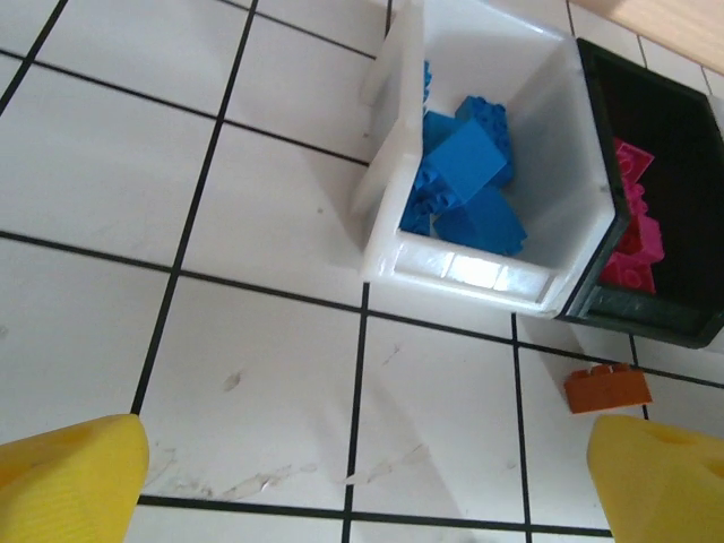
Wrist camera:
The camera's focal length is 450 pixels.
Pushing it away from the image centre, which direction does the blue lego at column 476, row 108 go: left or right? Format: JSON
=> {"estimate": "right"}
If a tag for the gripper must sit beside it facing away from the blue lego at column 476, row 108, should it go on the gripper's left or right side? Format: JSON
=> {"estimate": "left"}
